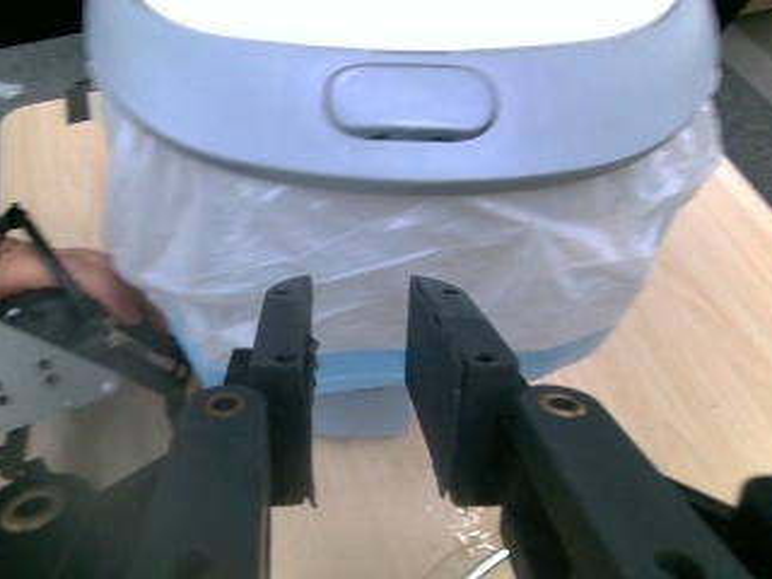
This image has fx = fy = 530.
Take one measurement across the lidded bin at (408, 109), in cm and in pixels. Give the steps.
Physical size ≈ 16.8 cm
Edges: (107, 218), (671, 218)
Apparent size = 671 − 107 = 564 px
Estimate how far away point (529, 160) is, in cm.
12.5
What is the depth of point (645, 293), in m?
0.384
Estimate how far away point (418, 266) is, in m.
0.147
